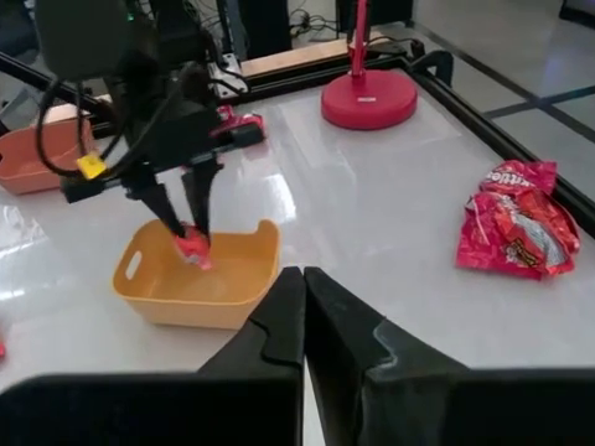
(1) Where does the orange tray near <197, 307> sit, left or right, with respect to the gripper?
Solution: left
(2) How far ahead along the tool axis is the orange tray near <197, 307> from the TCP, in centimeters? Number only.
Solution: 20.3
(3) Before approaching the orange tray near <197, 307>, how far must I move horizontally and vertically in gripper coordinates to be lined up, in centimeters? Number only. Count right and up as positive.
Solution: [-7.0, -13.4]
